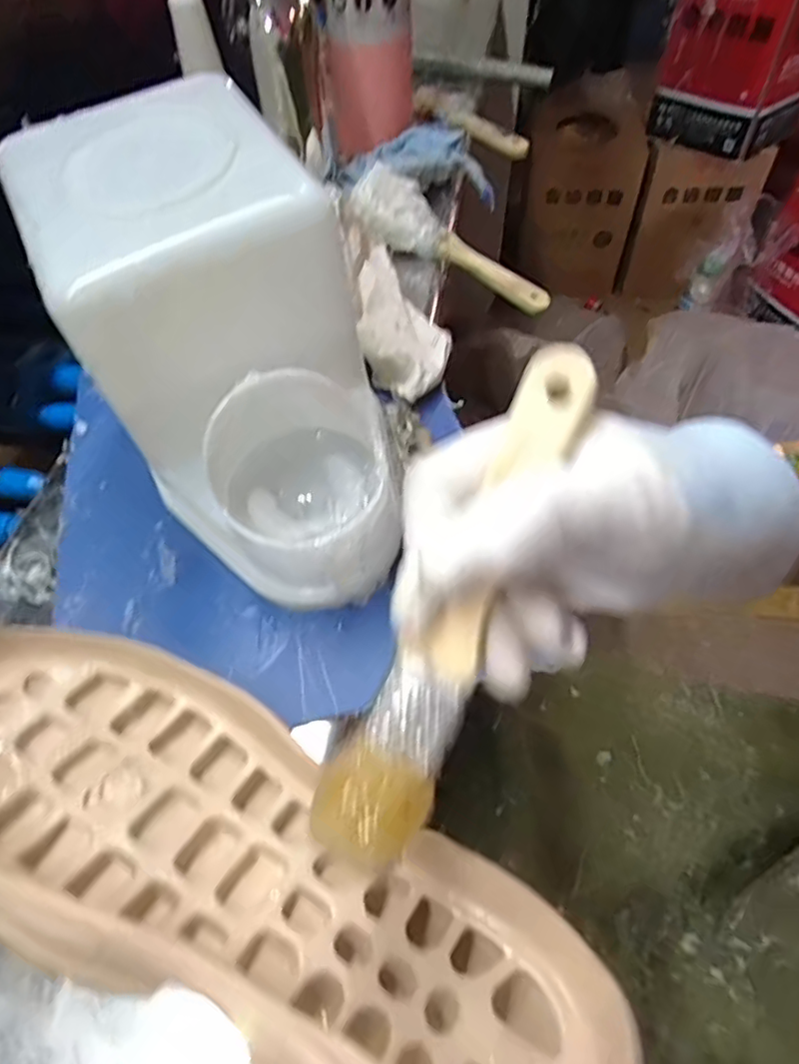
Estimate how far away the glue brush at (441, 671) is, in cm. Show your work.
Opposite edges: (592, 361), (342, 860)
True size across the line of sight ≈ 16.9 cm
Size in pixels = √((592 - 342)² + (860 - 361)²) = 558 px
Focal length ≈ 620 px
Distance from the camera = focal length · true size / size in pixels = 620 · 16.9 / 558 = 18.8 cm
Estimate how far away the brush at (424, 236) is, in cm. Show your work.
Opposite edges: (362, 175), (528, 315)
True size across the line of sight ≈ 18.6 cm
Size in pixels = √((528 - 362)² + (315 - 175)²) = 217 px
Distance from the camera = focal length · true size / size in pixels = 620 · 18.6 / 217 = 53.1 cm
